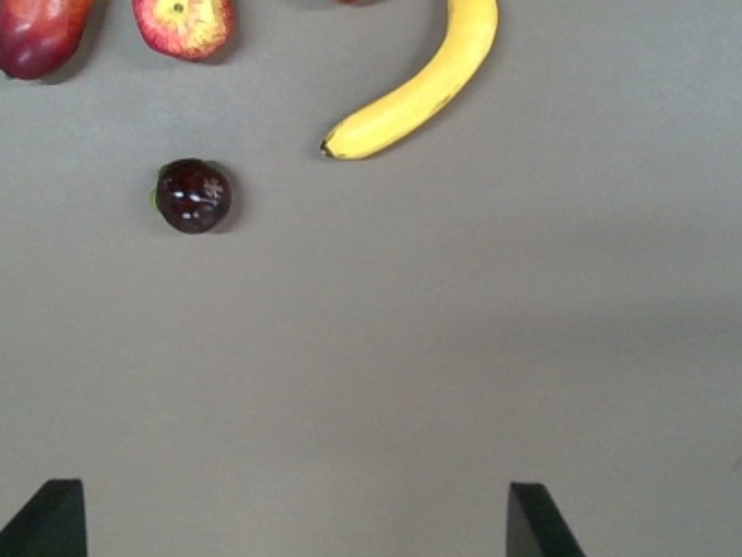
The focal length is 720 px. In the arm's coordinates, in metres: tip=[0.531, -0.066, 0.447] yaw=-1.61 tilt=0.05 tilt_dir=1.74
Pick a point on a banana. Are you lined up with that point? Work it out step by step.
Banana: at (402, 110)
Spot straight below the gripper: (357, 268)
Error right in the image ≈ 0.038 m
Error up in the image ≈ 0.130 m
Image right, in the arm's axes = (cos(yaw), sin(yaw)) = (cos(-1.61), sin(-1.61)) = (-0.039, -0.999)
Image up, in the arm's axes = (-sin(yaw), cos(yaw)) = (0.999, -0.039)
Move = error right · image right + error up · image up = 0.038 · (-0.039, -0.999) + 0.130 · (0.999, -0.039) = (0.128, -0.043) m
Goal = tip + move = (0.531, -0.066) + (0.128, -0.043) = (0.659, -0.109) m
Distance to move = √(0.128² + (-0.043)²) = 0.135 m
Lined up (within 0.02 m)? 0.135 ≥ 0.02, so no
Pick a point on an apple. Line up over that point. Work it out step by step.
Apple: at (184, 13)
Spot straight below the gripper: (357, 268)
Error right in the image ≈ -0.124 m
Error up in the image ≈ 0.201 m
Image right, in the arm's axes = (cos(yaw), sin(yaw)) = (cos(-1.61), sin(-1.61)) = (-0.039, -0.999)
Image up, in the arm's axes = (-sin(yaw), cos(yaw)) = (0.999, -0.039)
Move = error right · image right + error up · image up = -0.124 · (-0.039, -0.999) + 0.201 · (0.999, -0.039) = (0.206, 0.116) m
Goal = tip + move = (0.531, -0.066) + (0.206, 0.116) = (0.737, 0.050) m
Distance to move = √(0.206² + 0.116²) = 0.236 m
Lined up already (within 0.02 m)? 0.236 ≥ 0.02, so no
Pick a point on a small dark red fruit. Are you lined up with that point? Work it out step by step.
Small dark red fruit: at (193, 193)
Spot straight below the gripper: (357, 268)
Error right in the image ≈ -0.127 m
Error up in the image ≈ 0.068 m
Image right, in the arm's axes = (cos(yaw), sin(yaw)) = (cos(-1.61), sin(-1.61)) = (-0.039, -0.999)
Image up, in the arm's axes = (-sin(yaw), cos(yaw)) = (0.999, -0.039)
Move = error right · image right + error up · image up = -0.127 · (-0.039, -0.999) + 0.068 · (0.999, -0.039) = (0.073, 0.124) m
Goal = tip + move = (0.531, -0.066) + (0.073, 0.124) = (0.604, 0.058) m
Distance to move = √(0.073² + 0.124²) = 0.144 m
Lined up (within 0.02 m)? 0.144 ≥ 0.02, so no
